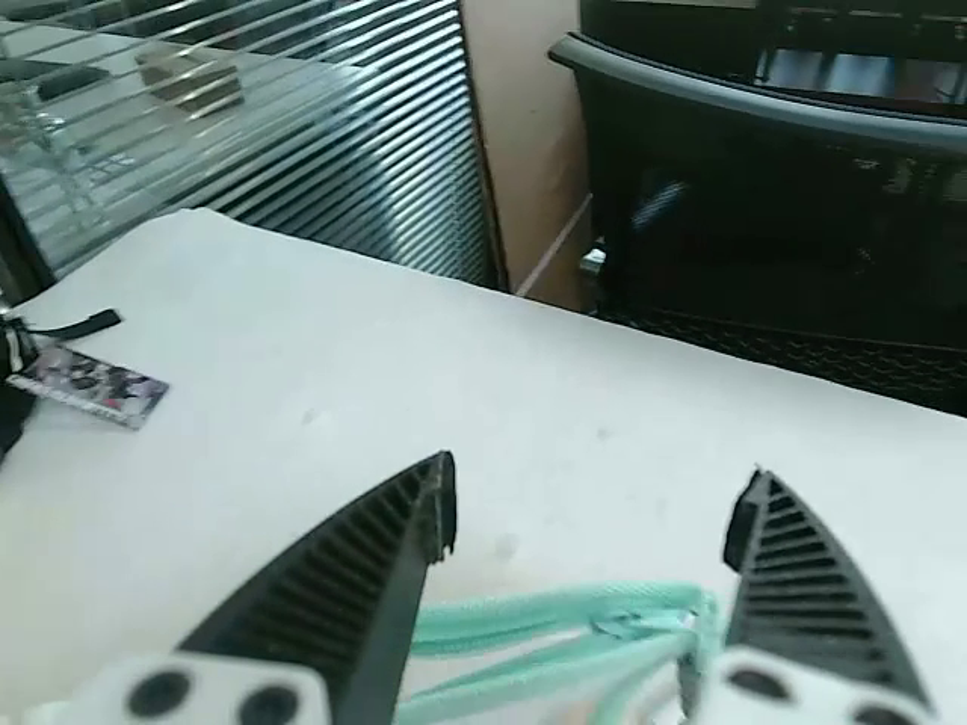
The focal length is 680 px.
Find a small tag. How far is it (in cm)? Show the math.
Position in the image: (109, 391)
Edges: (79, 408), (96, 359)
Size in the image = √((96 - 79)² + (408 - 359)²) = 52 px
Real size ≈ 4.3 cm
Depth = focal length × real size / size in the image = 680 × 4.3 / 52 = 56.2 cm
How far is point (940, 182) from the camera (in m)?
0.516
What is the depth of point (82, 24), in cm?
68.4
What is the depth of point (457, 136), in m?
1.262
